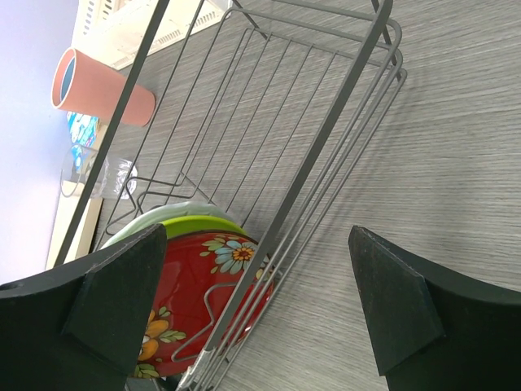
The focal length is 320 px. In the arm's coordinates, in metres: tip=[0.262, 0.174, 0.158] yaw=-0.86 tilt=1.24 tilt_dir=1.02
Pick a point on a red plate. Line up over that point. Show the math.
Red plate: at (205, 260)
Spot straight below the gripper: (375, 252)
Offset right in the image ≈ -0.105 m
Offset up in the image ≈ -0.007 m
Image right, in the arm's axes = (cos(yaw), sin(yaw)) = (cos(-0.86), sin(-0.86)) = (0.652, -0.758)
Image up, in the arm's axes = (-sin(yaw), cos(yaw)) = (0.758, 0.652)
Move = offset right × image right + offset up × image up = -0.105 × (0.652, -0.758) + (-0.007) × (0.758, 0.652) = (-0.074, 0.075) m
Goal = tip + move = (0.262, 0.174) + (-0.074, 0.075) = (0.188, 0.249) m
Distance to move = √((-0.074)² + 0.075²) = 0.105 m
Already lined up (within 0.02 m)? 0.105 ≥ 0.02, so no
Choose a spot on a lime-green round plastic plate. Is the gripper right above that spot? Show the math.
Lime-green round plastic plate: at (180, 226)
Spot straight below the gripper: (375, 252)
Offset right in the image ≈ -0.106 m
Offset up in the image ≈ 0.018 m
Image right, in the arm's axes = (cos(yaw), sin(yaw)) = (cos(-0.86), sin(-0.86)) = (0.652, -0.758)
Image up, in the arm's axes = (-sin(yaw), cos(yaw)) = (0.758, 0.652)
Move = offset right × image right + offset up × image up = -0.106 × (0.652, -0.758) + 0.018 × (0.758, 0.652) = (-0.055, 0.092) m
Goal = tip + move = (0.262, 0.174) + (-0.055, 0.092) = (0.207, 0.266) m
Distance to move = √((-0.055)² + 0.092²) = 0.107 m
Lined up (within 0.02 m)? 0.107 ≥ 0.02, so no
